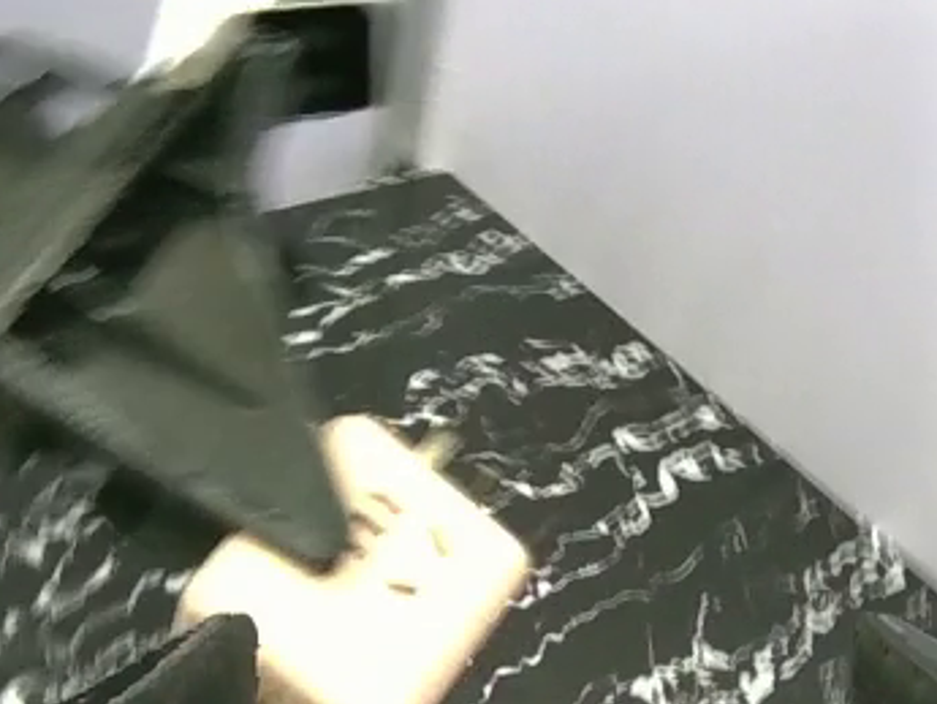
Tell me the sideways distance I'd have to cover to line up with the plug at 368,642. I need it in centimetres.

My estimate is 3.8 centimetres to the left.

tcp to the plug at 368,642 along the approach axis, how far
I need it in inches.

That'd be 1.5 inches.

